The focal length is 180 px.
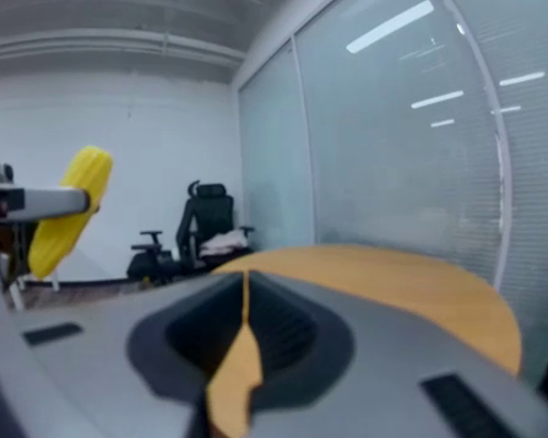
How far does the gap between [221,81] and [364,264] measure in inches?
106.16

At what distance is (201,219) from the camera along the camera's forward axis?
1957 millimetres

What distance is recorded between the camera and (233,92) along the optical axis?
6.752ft

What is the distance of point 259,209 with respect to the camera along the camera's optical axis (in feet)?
6.43

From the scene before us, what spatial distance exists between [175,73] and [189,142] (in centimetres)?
102.5

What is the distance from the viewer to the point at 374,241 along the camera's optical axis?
3.309 ft

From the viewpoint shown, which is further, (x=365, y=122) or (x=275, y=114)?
(x=275, y=114)

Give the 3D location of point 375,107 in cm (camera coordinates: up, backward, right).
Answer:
(56.8, -83.3, 57.1)

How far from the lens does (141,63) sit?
4.708ft

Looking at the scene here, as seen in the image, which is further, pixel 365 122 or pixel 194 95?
pixel 194 95

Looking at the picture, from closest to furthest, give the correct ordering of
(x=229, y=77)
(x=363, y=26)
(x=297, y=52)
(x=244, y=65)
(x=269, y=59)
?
(x=363, y=26)
(x=297, y=52)
(x=269, y=59)
(x=244, y=65)
(x=229, y=77)

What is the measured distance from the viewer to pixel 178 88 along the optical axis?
176.8 cm

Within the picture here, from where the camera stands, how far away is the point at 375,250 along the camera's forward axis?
945 mm

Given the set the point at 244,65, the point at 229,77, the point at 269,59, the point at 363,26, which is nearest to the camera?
the point at 363,26

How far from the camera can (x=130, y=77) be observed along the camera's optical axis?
140.8 cm

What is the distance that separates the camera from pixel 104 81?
1.24 m

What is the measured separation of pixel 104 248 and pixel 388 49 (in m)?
2.96

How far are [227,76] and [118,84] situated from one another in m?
1.51

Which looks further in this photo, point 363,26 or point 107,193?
point 107,193

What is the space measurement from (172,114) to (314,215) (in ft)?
6.57

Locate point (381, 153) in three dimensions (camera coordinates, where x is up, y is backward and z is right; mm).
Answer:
(318, -883, 579)

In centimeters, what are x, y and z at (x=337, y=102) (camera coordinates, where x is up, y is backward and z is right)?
(71.0, -100.3, 42.6)

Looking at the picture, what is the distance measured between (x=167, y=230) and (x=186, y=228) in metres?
0.69
